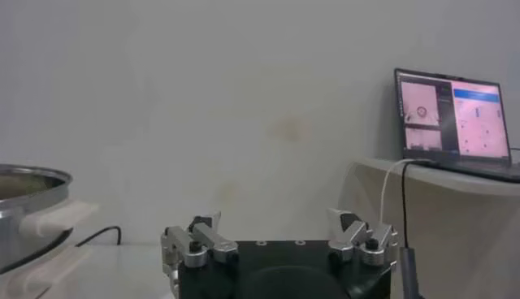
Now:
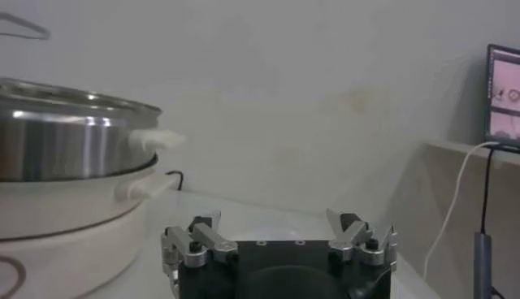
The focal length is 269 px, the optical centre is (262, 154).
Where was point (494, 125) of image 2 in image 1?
[409, 140]
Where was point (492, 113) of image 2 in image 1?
[406, 129]
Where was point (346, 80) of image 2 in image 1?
[275, 112]
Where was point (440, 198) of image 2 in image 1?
[378, 210]
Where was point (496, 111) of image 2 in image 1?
[409, 127]
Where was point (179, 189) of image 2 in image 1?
[118, 244]
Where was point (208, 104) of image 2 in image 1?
[140, 151]
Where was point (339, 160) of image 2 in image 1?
[279, 189]
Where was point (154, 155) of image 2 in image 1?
[64, 232]
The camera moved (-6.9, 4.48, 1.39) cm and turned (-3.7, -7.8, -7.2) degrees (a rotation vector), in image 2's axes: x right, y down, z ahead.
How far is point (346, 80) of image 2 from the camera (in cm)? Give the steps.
In image 1: (275, 112)
Lens distortion: small
With the camera's turn undone = (275, 112) rotated by (3.7, 7.8, 7.2) degrees = (319, 97)
Parallax in x = 319 - 346 = -27 px
Pixels from centre = 319 - 262 = 57 px
Depth = (focal length * move right - pixels from centre * move ahead) / parallax = (269 * (-6.9) - 57 * 1.39) / (-27) = (-1856.1 - 79.23) / (-27) = -1935.33 / (-27) = 71.7 cm
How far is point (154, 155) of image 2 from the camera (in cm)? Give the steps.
In image 1: (64, 232)
Lens distortion: small
With the camera's turn undone = (64, 232) rotated by (3.7, 7.8, 7.2) degrees = (111, 187)
Parallax in x = 111 - 154 = -43 px
Pixels from centre = 111 - 262 = -151 px
Depth = (focal length * move right - pixels from centre * move ahead) / parallax = (269 * (-6.9) - (-151) * 1.39) / (-43) = (-1856.1 - (-209.89)) / (-43) = -1646.21 / (-43) = 38.3 cm
